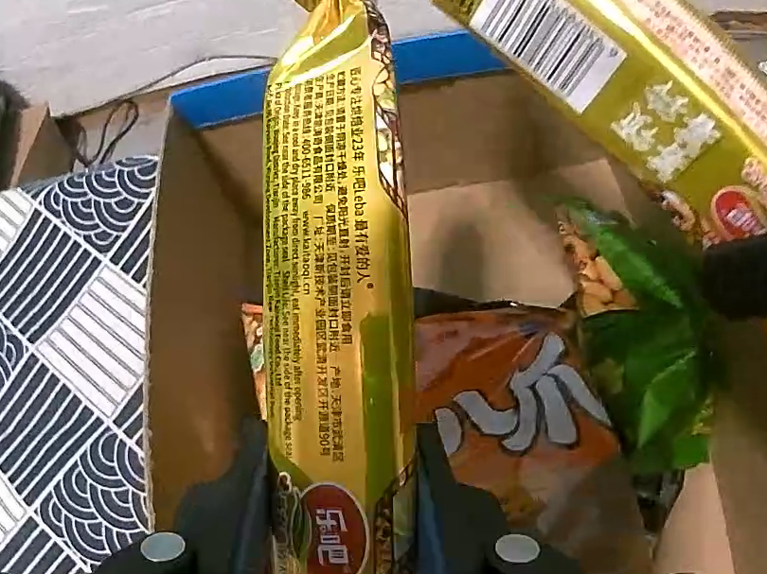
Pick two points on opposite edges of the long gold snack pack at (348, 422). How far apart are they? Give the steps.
Real span ≈ 2.8 cm
Opposite edges: (266, 425), (418, 420)
Span in the image = √((418 - 266)² + (425 - 420)²) = 152 px
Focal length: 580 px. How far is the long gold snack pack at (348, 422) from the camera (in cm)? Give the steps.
Distance = focal length × real span / span in the image = 580 × 2.8 / 152 = 10.7 cm
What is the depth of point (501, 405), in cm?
19.8
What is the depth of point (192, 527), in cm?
8.6
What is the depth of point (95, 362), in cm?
31.9
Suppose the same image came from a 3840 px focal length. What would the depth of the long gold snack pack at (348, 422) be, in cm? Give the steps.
Distance = focal length × real span / span in the image = 3840 × 2.8 / 152 = 70.7 cm
